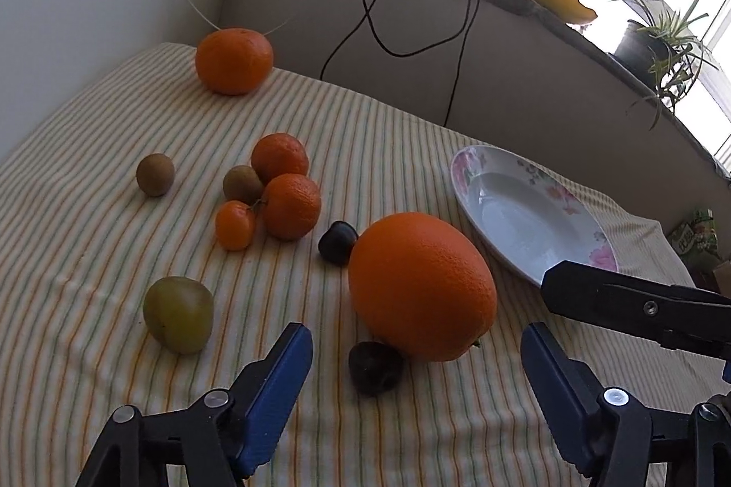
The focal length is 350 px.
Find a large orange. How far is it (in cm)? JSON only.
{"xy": [423, 287], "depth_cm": 13.7}
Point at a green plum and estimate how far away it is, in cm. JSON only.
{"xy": [179, 314], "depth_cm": 11.1}
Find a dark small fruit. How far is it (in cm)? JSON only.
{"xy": [375, 368], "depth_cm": 14.0}
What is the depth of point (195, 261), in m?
0.151
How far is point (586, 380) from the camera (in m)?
0.075
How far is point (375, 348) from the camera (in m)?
0.147
